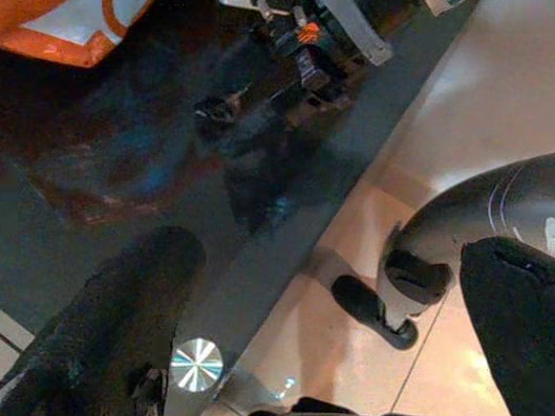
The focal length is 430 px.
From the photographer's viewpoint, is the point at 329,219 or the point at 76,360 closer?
the point at 76,360

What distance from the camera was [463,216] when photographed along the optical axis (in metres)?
0.388

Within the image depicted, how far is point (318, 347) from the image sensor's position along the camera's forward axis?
0.748 meters

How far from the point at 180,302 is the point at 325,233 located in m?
0.206

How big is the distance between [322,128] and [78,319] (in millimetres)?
259

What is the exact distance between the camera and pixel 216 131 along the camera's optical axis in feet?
0.988

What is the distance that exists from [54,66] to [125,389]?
314 millimetres

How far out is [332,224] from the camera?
295 millimetres

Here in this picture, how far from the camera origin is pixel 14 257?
0.263 m

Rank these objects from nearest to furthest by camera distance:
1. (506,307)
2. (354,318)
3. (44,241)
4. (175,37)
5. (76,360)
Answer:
(76,360), (506,307), (44,241), (175,37), (354,318)

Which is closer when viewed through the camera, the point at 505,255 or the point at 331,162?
the point at 505,255

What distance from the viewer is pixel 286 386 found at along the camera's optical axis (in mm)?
725

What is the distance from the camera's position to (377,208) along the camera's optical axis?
0.837 m

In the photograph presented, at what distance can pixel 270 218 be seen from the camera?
28.3 cm

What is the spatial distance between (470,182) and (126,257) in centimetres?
38.2

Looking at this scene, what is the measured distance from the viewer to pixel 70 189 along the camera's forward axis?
0.924 ft

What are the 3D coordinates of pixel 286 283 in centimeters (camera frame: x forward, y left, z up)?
(26.6, -0.6, -4.7)

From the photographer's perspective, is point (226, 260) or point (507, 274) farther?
point (226, 260)

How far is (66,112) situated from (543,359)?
0.316 m

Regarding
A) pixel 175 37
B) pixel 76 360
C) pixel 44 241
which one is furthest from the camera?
pixel 175 37

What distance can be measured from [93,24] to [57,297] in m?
0.187

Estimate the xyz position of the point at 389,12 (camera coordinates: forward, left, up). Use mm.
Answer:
(187, -49, 86)

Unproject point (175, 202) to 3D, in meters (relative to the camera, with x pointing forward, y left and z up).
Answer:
(0.282, 0.067, 0.003)
